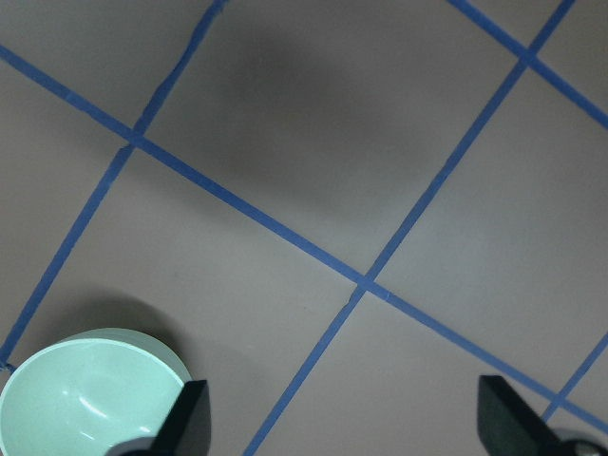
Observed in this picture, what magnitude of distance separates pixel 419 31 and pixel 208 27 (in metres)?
0.150

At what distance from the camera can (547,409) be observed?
40.8 centimetres

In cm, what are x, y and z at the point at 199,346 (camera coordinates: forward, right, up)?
(36.1, -9.1, -9.7)

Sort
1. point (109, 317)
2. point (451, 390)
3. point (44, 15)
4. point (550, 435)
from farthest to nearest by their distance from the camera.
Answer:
point (451, 390) > point (109, 317) > point (44, 15) > point (550, 435)

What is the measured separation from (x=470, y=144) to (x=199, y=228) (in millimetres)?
219

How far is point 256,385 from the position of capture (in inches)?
14.65

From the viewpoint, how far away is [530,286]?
376 mm

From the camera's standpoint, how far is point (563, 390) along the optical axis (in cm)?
40.5

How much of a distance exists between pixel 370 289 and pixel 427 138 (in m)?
0.127

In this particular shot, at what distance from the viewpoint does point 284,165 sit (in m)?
0.334

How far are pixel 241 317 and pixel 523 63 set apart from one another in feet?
0.961

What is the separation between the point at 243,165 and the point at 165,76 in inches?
3.22

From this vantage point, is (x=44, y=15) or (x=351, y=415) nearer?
(x=44, y=15)

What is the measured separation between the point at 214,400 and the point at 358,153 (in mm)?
236

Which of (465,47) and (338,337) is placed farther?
(338,337)

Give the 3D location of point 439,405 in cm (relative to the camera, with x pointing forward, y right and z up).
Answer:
(39.3, 11.3, -15.8)

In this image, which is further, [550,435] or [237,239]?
[237,239]

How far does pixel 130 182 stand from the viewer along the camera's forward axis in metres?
0.326

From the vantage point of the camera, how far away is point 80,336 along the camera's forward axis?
32.7cm

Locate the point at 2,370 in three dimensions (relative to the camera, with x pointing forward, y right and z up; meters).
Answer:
(0.352, -0.247, -0.115)

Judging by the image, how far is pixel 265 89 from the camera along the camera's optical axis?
321mm

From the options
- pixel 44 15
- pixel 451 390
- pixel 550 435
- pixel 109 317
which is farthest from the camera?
pixel 451 390

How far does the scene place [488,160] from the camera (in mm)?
348
